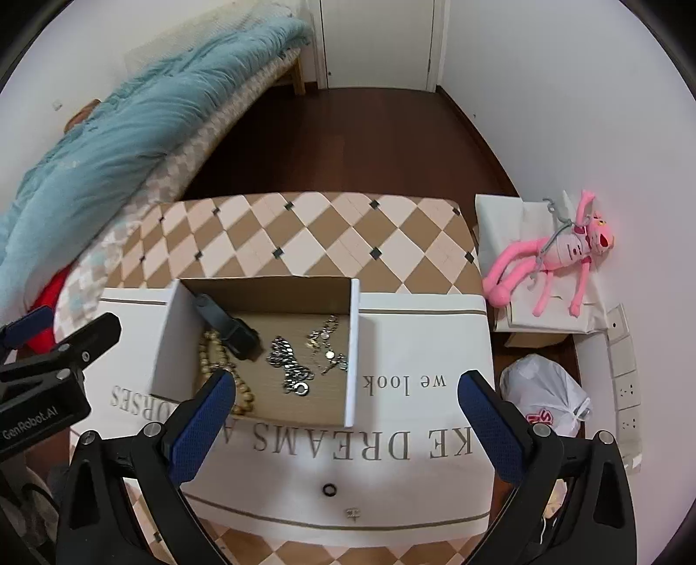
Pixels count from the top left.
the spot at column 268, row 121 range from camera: 139.9 cm
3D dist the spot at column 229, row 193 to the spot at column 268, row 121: 74.0 cm
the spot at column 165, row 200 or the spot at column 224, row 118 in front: The spot at column 165, row 200
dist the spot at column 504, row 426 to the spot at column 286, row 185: 116.2 cm
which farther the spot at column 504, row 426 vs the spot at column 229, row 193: The spot at column 229, row 193
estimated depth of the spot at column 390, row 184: 104.6 cm
